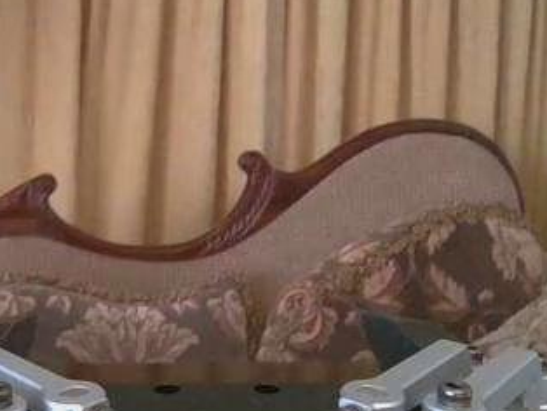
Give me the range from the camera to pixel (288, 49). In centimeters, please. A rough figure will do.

About 239 centimeters.

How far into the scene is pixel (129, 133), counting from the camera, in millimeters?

About 2253 millimeters.

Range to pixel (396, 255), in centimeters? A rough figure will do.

About 170 centimeters.

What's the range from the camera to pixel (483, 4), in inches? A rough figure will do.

About 102 inches.

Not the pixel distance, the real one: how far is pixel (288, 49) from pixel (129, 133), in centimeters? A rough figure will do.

About 62 centimeters.

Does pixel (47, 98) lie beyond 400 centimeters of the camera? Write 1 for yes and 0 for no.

0

